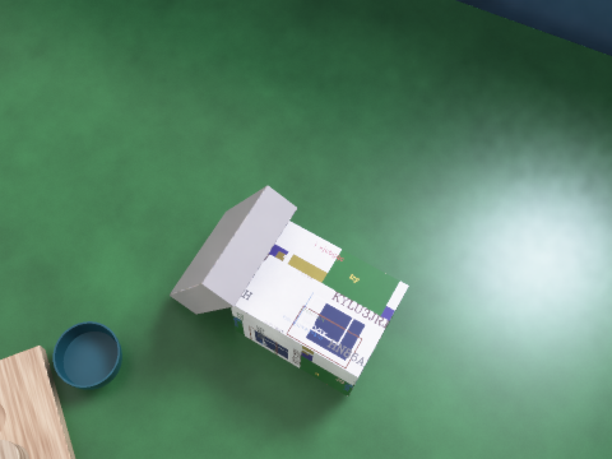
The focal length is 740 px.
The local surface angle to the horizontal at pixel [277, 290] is 0°.
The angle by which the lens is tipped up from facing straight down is 23°.
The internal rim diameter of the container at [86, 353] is 4.3cm.
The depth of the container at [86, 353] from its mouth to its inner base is 1.6cm.
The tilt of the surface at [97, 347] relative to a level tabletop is 0°.
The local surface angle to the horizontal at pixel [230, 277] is 24°.
